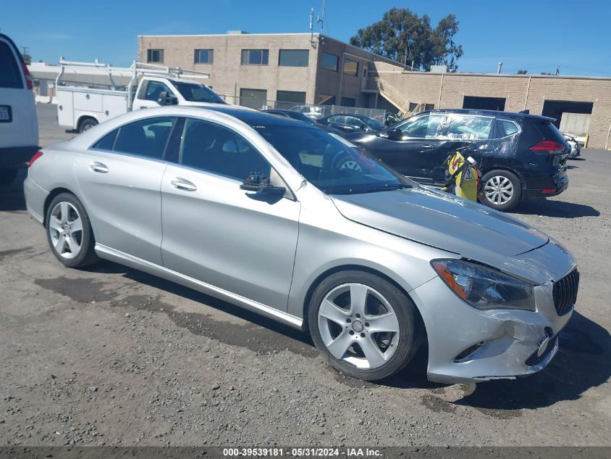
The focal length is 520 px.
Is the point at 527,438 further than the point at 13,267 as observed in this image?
No

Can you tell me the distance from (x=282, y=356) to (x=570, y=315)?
2.02 m

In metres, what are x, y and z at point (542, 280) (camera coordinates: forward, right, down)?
(3.18, 1.46, 0.31)

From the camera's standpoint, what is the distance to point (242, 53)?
4241cm

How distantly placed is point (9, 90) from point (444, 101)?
134ft

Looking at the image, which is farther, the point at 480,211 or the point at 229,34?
the point at 229,34

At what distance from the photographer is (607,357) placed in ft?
13.3

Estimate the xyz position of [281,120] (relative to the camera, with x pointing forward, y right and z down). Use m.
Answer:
(4.61, -0.22, -0.97)

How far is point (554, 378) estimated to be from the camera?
12.0 feet

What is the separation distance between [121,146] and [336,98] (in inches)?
1614

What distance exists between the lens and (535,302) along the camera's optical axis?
10.2 feet

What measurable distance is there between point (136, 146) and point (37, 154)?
56.4 inches

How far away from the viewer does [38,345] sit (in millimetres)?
3601

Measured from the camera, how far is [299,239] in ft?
11.6

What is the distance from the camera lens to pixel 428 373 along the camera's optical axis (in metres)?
3.16

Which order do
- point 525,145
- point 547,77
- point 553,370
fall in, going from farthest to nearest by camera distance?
1. point 547,77
2. point 525,145
3. point 553,370

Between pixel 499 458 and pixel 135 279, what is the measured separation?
353cm

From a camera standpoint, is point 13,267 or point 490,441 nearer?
point 490,441

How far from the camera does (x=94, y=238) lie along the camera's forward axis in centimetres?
481

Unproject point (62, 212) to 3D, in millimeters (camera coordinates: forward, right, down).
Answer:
(4939, -2318, -159)

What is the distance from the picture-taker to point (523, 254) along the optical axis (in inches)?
133

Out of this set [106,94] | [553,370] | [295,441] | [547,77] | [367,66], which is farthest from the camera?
[367,66]

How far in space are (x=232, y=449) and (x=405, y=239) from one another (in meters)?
1.57
